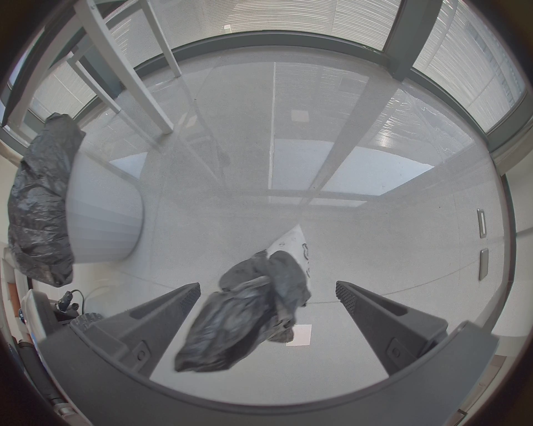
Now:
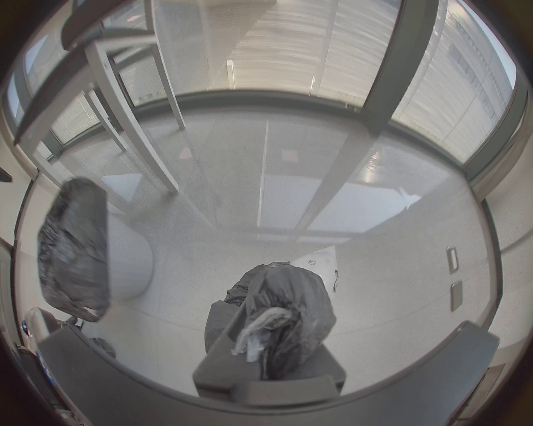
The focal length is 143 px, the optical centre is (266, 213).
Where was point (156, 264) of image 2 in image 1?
[148, 215]
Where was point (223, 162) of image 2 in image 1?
[225, 95]
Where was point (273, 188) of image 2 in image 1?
[288, 115]
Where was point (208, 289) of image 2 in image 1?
[208, 239]
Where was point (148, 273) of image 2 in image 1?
[137, 226]
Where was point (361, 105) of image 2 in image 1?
[380, 49]
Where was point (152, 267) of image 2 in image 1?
[143, 220]
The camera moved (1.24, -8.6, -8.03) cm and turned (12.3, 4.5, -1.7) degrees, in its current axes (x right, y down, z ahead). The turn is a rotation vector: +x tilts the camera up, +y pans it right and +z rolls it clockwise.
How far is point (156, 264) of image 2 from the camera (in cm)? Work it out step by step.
In image 1: (148, 215)
Lens distortion: too large to triangulate
Estimated depth ≈ 31.3 cm
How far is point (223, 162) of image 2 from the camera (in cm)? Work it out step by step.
In image 1: (225, 95)
Lens distortion: too large to triangulate
Estimated depth ≈ 46.2 cm
